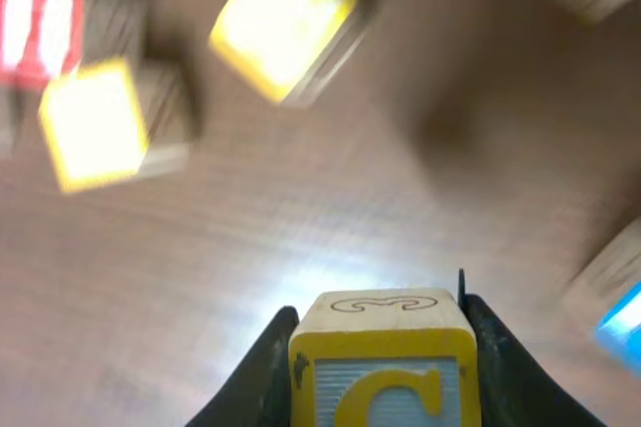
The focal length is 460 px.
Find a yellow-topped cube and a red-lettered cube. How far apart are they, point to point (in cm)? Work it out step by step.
Yellow-topped cube: at (90, 114), depth ~ 14.0 cm
Red-lettered cube: at (69, 14), depth ~ 13.7 cm
Offset across the image ~ 3.0 cm
Depth offset = 14.0 - 13.7 = 0.3 cm
Total distance = sqrt(offset across the image**2 + depth offset**2) = sqrt(3.0**2 + 0.3**2) = 3.0 cm
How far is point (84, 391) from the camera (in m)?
0.189
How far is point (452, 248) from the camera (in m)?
0.157
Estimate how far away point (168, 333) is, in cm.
17.9
